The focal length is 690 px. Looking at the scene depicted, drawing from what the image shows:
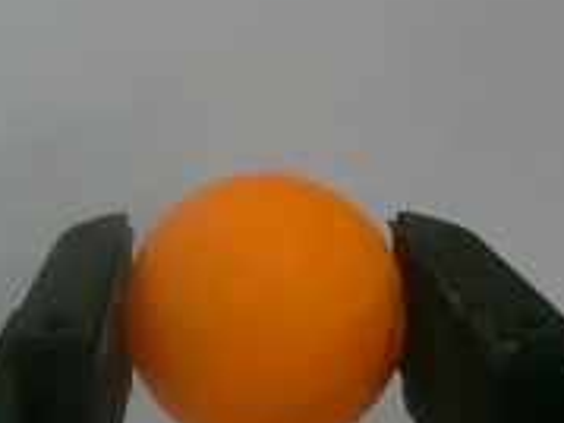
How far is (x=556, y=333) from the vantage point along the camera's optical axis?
71 mm

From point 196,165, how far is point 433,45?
0.395 feet

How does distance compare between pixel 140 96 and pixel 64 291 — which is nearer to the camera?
pixel 64 291

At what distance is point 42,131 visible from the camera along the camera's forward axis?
0.209 metres

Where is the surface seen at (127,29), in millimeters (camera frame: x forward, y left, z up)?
(247, 57, 66)

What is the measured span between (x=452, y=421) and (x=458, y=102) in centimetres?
19.9

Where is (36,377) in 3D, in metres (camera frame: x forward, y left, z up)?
(0.069, 0.026, -0.017)

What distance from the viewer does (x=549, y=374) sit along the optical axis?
0.236 feet

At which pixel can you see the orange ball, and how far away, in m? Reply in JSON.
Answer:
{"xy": [259, 310], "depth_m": 0.074}

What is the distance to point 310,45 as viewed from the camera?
0.868 ft

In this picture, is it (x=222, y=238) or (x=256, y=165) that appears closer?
(x=222, y=238)

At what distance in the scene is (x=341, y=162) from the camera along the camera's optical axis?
23.1 centimetres

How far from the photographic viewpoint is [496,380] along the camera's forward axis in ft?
0.234

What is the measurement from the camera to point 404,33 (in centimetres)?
28.4

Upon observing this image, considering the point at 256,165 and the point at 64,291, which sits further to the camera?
the point at 256,165

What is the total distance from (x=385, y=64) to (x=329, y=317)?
0.205m

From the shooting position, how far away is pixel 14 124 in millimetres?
207

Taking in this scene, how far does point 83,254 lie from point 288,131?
0.495 feet
